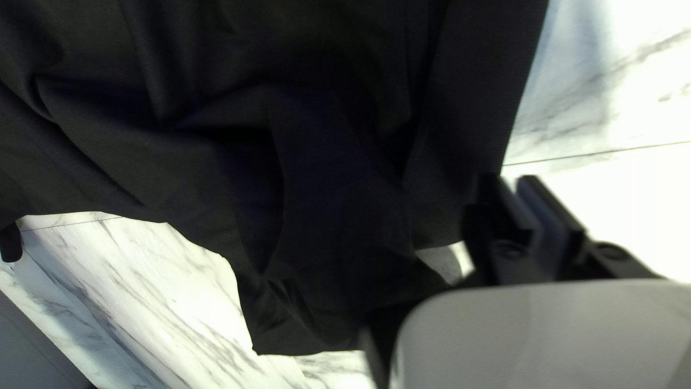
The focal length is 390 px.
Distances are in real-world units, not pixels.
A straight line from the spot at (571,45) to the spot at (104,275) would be 17 in long.
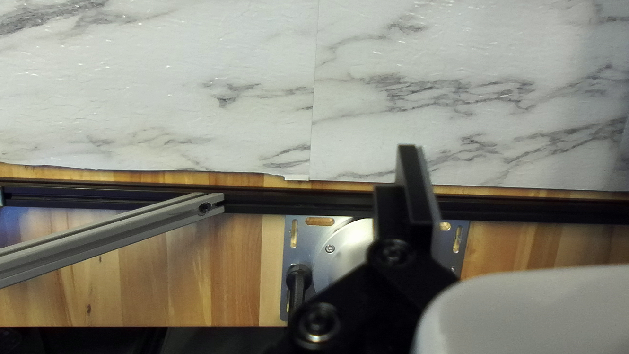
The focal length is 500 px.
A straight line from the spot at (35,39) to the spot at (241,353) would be 30 in long.
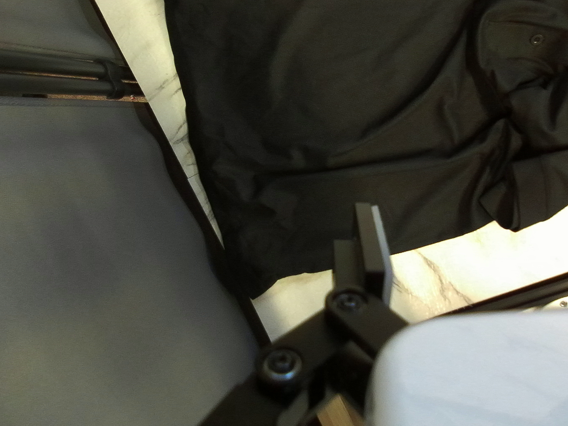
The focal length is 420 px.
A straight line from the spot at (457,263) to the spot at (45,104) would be 20 in long.
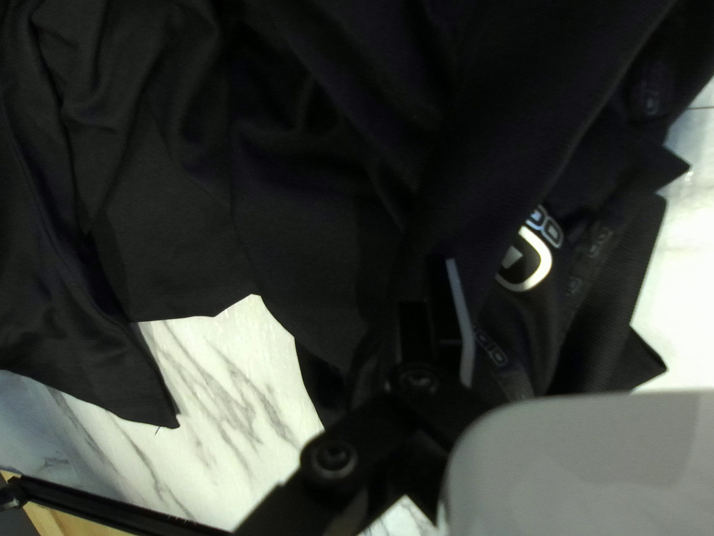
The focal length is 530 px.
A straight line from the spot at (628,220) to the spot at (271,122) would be 5 in long.
